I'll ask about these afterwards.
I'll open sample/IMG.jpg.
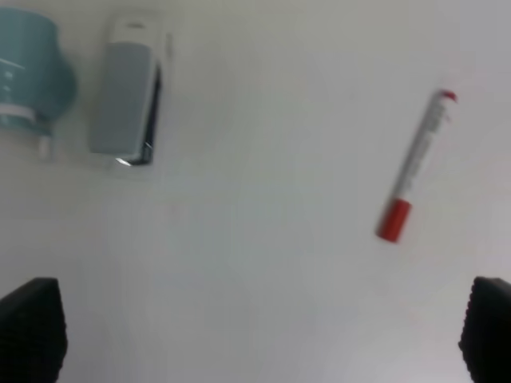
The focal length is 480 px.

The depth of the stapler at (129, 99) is 36.5 centimeters.
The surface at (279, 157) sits 44.0 centimeters from the camera.
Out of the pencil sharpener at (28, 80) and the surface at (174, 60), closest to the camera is the pencil sharpener at (28, 80).
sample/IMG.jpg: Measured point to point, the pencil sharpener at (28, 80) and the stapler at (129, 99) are 7.4 centimeters apart.
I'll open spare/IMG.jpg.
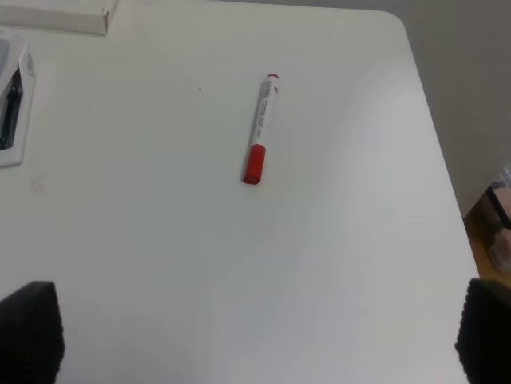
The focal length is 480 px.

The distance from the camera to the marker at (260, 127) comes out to 50.4 centimeters.
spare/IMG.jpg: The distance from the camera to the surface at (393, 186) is 48.1 centimeters.
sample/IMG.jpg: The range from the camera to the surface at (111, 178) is 43.1 centimeters.
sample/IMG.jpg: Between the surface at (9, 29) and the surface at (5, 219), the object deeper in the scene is the surface at (5, 219).
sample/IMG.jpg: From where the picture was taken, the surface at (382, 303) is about 42.7 centimeters away.
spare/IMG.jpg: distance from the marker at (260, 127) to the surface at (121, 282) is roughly 21.0 centimeters
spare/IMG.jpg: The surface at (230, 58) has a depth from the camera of 58.6 centimeters.
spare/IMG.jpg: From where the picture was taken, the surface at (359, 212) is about 45.7 centimeters away.
